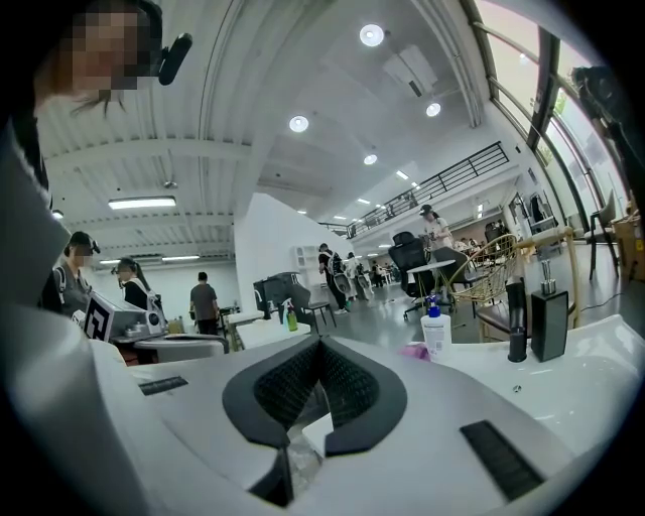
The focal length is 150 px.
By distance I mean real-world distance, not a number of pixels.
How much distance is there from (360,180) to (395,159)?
1.933 metres

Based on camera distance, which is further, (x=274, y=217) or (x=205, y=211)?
(x=274, y=217)

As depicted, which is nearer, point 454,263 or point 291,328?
point 291,328

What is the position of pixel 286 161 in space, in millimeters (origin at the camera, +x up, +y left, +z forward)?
(3681, 1396, 5230)

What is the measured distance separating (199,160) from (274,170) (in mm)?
4616

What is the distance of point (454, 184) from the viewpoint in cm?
395.7

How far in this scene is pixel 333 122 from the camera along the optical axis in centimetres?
392.8

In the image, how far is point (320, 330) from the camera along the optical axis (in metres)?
2.259

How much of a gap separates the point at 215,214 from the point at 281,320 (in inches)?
115.71

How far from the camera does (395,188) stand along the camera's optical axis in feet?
24.336

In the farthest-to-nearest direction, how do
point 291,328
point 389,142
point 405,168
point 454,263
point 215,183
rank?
1. point 405,168
2. point 389,142
3. point 215,183
4. point 454,263
5. point 291,328

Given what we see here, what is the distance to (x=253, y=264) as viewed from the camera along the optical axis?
289.1 cm

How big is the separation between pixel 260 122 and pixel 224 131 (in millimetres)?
478

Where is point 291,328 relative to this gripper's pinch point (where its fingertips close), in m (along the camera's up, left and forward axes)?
(-0.389, 0.185, 0.770)

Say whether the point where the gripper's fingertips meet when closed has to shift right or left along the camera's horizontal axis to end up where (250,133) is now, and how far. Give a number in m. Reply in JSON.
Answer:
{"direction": "left", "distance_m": 0.842}

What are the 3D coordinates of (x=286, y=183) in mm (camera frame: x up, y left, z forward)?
(3359, 1662, 6496)

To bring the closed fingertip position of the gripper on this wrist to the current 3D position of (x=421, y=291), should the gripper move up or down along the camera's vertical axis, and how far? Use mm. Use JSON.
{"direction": "down", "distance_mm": 326}

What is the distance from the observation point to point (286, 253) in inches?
144.14

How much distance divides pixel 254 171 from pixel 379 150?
5.698 metres

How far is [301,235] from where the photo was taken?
4170 mm

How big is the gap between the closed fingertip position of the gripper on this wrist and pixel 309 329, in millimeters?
892

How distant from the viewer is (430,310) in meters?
0.319

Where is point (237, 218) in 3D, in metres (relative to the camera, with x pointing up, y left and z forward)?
(0.792, 1.757, 2.828)

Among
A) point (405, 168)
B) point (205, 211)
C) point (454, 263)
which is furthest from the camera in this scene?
point (405, 168)

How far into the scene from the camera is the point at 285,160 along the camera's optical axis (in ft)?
16.973

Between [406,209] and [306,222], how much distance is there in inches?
162.76
